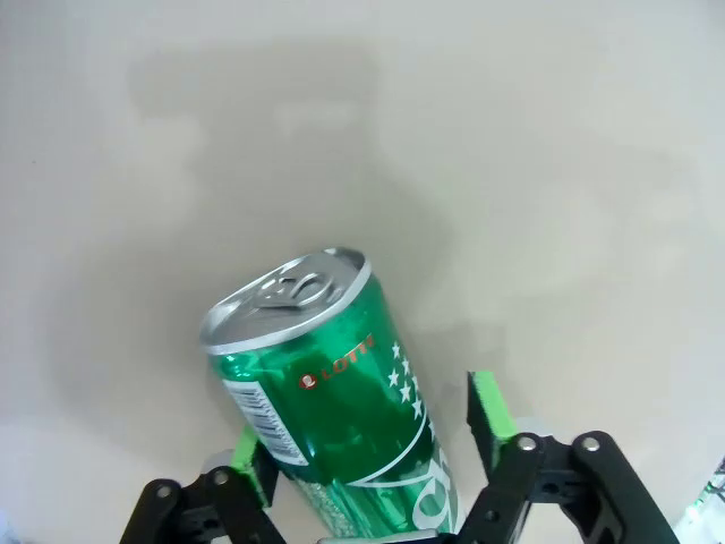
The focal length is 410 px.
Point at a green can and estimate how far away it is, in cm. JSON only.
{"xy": [306, 350], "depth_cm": 9.3}
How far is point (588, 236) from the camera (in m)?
0.15
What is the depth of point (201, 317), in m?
0.13
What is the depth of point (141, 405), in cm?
13.8
